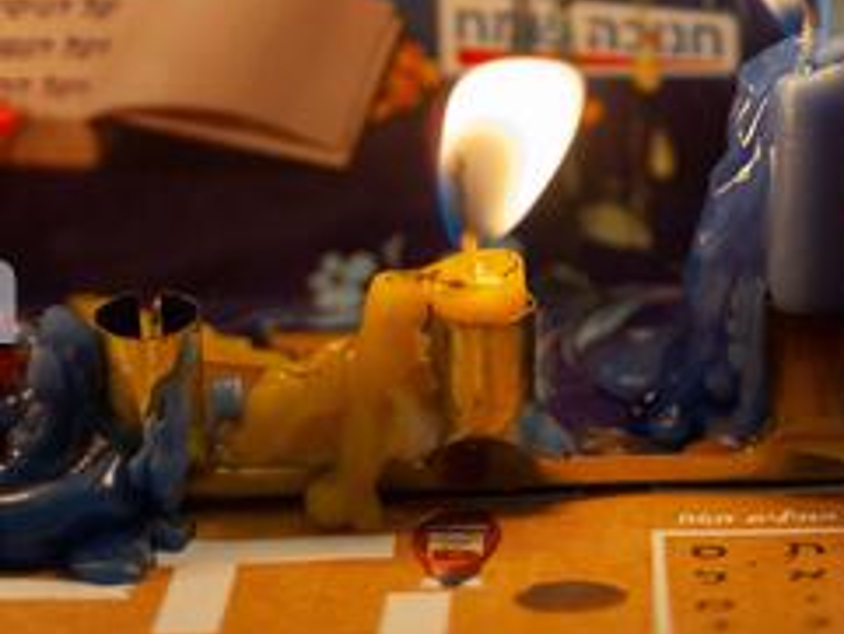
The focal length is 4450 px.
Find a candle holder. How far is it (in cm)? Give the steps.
Location: (152, 359)
Edge pixels: (134, 295), (194, 460)
Span in pixels = sqrt((194 - 134)^2 + (460 - 295)^2) = 176 px
Real span ≈ 1.8 cm
Depth = focal length * real span / span in pixels = 4450 * 1.8 / 176 = 45.5 cm
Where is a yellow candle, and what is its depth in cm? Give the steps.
Location: (379, 404)
Edge pixels: (344, 527), (414, 274)
Span in pixels = sqrt((414 - 344)^2 + (527 - 274)^2) = 263 px
Real span ≈ 2.8 cm
Depth = focal length * real span / span in pixels = 4450 * 2.8 / 263 = 47.4 cm
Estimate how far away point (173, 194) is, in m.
0.527
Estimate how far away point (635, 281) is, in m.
0.528
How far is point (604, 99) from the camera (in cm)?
52.9
